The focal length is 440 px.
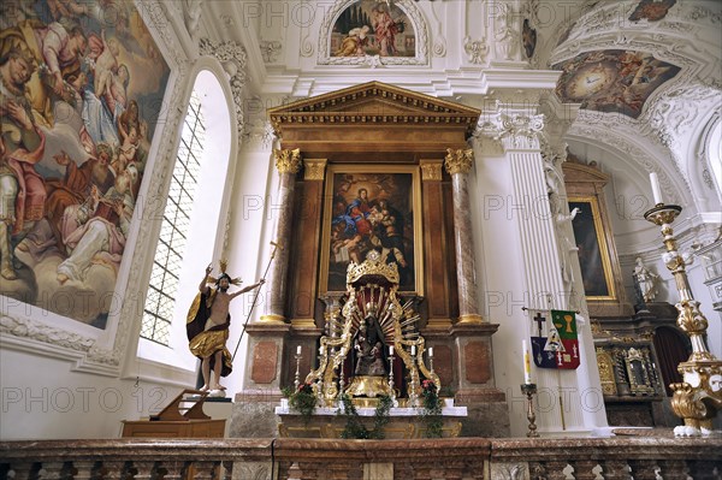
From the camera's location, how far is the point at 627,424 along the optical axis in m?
11.4

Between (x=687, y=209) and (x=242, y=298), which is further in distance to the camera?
(x=687, y=209)

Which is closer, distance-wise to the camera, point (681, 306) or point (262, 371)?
point (681, 306)

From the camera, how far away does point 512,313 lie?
275 inches

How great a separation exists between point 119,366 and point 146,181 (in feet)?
6.93

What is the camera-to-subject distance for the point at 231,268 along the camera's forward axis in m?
7.39

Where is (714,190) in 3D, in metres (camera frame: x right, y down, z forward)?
(10.21, -1.43, 12.60)

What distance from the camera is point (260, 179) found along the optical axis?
26.3 feet

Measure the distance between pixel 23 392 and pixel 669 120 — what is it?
16.2 meters

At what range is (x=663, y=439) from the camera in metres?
2.41

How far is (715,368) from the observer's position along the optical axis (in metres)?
2.75

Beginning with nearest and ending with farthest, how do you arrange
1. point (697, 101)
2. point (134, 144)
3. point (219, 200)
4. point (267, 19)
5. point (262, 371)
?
point (134, 144) < point (262, 371) < point (219, 200) < point (267, 19) < point (697, 101)

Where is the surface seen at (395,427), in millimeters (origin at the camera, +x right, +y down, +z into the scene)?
(445, 2435, 5652)

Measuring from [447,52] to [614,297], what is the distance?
891cm

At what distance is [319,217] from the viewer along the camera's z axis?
7414 mm

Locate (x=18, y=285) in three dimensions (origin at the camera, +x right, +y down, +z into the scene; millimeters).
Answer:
(-2579, 345, 3283)

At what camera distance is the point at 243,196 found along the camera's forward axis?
25.8 feet

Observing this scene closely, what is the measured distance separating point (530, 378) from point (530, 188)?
3.38 meters

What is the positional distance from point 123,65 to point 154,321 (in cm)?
332

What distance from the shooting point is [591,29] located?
10.8 m

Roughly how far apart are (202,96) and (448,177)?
4.54 m

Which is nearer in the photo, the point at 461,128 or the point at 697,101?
the point at 461,128

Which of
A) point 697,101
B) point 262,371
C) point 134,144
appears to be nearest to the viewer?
point 134,144
